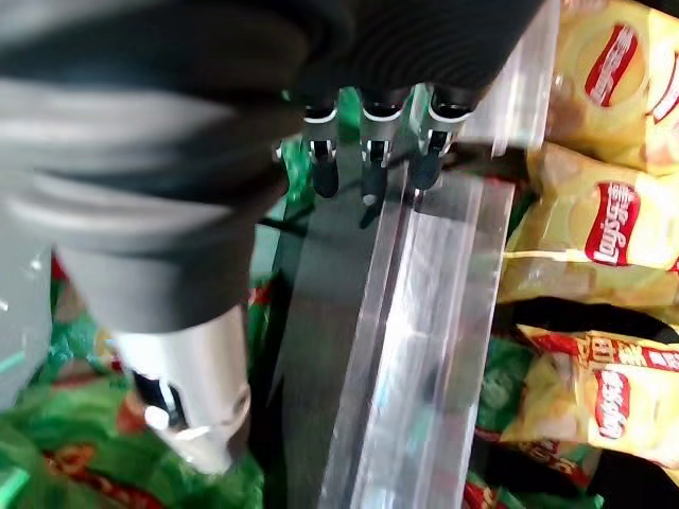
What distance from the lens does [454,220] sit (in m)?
0.141

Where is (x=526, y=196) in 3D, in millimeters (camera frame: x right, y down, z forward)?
(247, -90, 411)

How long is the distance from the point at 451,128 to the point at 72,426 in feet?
1.015

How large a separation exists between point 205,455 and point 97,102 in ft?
0.234

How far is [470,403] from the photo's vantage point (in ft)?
0.428

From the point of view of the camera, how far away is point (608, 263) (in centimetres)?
34.6

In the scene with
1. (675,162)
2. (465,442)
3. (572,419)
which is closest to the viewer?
(465,442)

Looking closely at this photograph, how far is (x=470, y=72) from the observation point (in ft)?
0.272

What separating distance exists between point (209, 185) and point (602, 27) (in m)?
0.530

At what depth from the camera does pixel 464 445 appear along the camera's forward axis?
5.06 inches

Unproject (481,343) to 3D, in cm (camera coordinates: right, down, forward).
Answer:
(6.2, 2.9, 13.3)

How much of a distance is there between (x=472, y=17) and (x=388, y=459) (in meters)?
0.138

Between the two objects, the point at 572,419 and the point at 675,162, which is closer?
the point at 572,419

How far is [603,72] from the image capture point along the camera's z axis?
386 millimetres

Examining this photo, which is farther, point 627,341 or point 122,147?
point 627,341

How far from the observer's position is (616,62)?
38.2 centimetres

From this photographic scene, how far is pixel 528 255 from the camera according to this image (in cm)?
37.7

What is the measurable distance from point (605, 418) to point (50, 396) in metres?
0.489

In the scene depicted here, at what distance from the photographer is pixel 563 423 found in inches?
13.02

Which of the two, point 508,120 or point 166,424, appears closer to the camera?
point 166,424

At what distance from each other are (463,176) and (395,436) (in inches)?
4.35

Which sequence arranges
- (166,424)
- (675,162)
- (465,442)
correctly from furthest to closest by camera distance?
(675,162)
(465,442)
(166,424)

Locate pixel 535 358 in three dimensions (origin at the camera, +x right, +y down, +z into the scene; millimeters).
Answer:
(253, 106, 403)
